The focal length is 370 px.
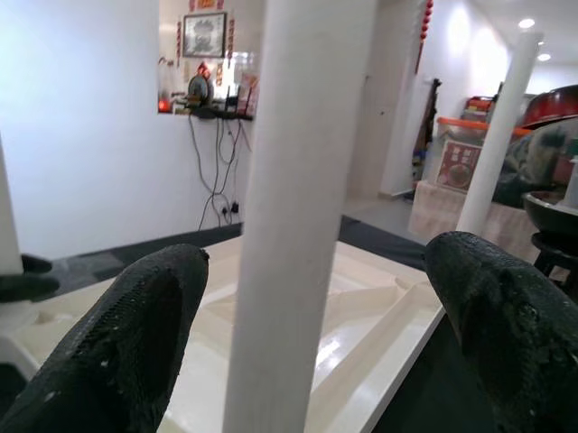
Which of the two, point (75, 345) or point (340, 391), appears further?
point (340, 391)

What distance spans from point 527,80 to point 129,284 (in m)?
0.51

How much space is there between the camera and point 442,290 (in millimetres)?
94

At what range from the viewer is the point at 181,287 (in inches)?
3.25

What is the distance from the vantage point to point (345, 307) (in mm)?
484

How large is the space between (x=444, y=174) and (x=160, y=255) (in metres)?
1.54

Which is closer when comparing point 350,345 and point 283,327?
point 283,327

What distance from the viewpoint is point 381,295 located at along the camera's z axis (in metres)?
0.51

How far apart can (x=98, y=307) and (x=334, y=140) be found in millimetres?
57

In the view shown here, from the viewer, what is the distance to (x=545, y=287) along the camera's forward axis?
0.222 ft

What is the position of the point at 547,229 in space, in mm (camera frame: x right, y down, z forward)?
(738, 48, 1039)

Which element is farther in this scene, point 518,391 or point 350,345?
point 350,345

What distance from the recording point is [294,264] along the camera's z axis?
0.08m

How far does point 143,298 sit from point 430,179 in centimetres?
159.8

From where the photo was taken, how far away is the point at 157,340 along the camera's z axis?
7.2cm

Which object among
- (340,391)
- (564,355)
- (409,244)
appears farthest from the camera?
(409,244)

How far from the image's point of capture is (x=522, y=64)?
1.416 ft

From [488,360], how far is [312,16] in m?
0.07

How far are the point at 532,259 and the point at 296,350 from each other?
1.48m

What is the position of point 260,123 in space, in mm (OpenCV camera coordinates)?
(-6, -21, 86)

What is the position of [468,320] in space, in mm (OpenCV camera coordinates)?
(39, 24, 80)

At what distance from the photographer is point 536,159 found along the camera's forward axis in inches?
50.26

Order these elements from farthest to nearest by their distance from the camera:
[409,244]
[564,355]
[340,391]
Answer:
[409,244], [340,391], [564,355]
